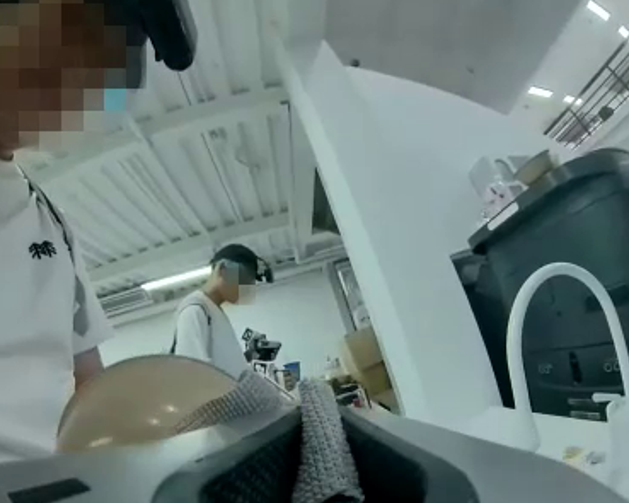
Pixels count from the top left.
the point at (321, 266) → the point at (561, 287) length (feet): 10.7
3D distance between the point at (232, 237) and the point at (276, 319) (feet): 4.1
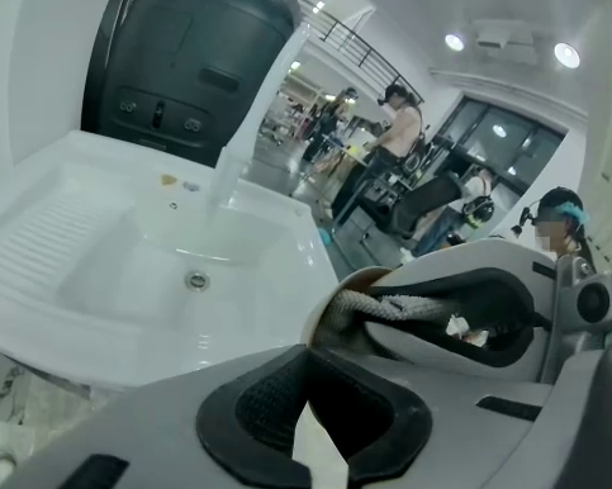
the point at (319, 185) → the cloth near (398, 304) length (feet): 9.0
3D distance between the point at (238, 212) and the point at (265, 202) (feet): 0.3
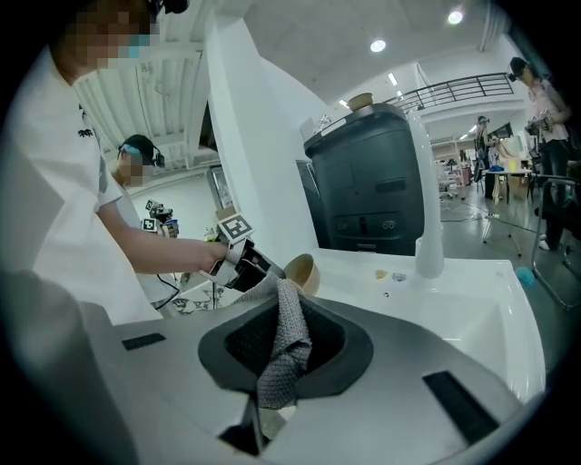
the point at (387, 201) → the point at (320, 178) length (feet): 1.2
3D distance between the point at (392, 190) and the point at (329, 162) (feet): 1.1
